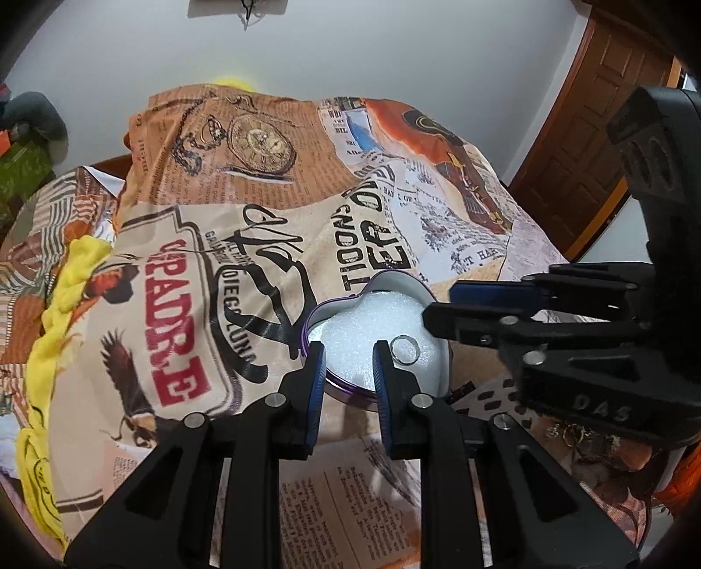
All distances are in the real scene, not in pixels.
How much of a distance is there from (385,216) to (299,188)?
0.178 meters

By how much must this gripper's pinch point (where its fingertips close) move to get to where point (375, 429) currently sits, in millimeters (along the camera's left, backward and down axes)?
(-16, -27, 62)

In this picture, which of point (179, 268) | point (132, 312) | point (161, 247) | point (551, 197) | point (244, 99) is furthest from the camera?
point (551, 197)

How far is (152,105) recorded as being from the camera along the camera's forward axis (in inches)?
12.79

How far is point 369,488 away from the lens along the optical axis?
0.417 ft

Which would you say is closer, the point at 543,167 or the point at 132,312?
the point at 132,312

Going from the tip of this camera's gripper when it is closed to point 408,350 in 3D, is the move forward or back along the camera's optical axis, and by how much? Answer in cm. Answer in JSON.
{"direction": "forward", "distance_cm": 4.3}

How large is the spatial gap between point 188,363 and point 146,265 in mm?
94

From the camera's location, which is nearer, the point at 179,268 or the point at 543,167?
the point at 179,268

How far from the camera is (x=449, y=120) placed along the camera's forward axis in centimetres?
134.8

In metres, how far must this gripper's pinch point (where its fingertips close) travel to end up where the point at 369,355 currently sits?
0.041

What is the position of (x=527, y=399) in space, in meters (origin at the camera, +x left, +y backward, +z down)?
(-0.052, -0.062, 0.035)

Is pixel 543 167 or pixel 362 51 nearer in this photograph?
pixel 362 51

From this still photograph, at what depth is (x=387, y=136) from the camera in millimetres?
542

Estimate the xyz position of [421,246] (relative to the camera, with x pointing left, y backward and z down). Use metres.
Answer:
(-0.072, -0.267, -0.036)

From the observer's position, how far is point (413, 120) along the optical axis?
1.828ft

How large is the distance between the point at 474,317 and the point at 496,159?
216.1cm

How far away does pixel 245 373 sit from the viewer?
0.163 m

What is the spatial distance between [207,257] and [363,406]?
0.565 feet

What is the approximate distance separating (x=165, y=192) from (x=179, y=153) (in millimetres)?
60

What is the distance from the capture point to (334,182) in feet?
1.361

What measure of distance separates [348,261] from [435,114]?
4.978 ft

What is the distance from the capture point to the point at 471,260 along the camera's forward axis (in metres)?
0.250

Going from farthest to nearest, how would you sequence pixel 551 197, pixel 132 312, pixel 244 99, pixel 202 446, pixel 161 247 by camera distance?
pixel 551 197 > pixel 244 99 > pixel 161 247 > pixel 132 312 > pixel 202 446

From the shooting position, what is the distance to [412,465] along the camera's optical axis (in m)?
0.142

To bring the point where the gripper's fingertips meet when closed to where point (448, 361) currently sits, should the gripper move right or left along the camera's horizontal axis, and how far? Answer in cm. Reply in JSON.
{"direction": "right", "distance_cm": 6.4}

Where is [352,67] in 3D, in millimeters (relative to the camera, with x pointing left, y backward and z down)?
(-5, -966, -1002)
